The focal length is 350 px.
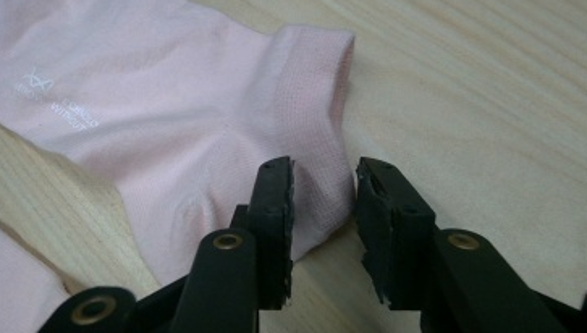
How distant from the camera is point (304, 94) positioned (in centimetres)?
10.4

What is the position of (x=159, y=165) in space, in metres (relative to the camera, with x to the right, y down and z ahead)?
(-0.040, 0.000, 0.106)

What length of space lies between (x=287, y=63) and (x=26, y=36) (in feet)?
0.344

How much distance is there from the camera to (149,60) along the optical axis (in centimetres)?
12.1

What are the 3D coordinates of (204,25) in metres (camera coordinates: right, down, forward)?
(-0.032, -0.051, 0.125)

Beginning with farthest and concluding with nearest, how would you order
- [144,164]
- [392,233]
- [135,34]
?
[135,34]
[144,164]
[392,233]

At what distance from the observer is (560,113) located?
12.0cm

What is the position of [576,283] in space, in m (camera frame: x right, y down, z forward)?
(0.084, 0.035, 0.104)

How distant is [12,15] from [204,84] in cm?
8.6

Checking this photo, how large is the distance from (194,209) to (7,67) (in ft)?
0.319

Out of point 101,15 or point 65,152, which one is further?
point 101,15

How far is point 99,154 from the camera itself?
0.103 metres

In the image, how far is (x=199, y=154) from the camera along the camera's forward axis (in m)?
0.105

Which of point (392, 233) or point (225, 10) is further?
point (225, 10)

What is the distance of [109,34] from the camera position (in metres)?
0.128

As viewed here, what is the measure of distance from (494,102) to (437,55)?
0.026 m

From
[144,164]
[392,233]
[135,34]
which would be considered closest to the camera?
[392,233]

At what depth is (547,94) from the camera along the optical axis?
0.122m

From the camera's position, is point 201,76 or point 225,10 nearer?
point 201,76

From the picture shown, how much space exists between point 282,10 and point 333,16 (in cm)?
2.1

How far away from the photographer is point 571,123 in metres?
0.118

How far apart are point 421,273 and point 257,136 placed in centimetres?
5.7

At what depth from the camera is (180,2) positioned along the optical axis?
133 millimetres
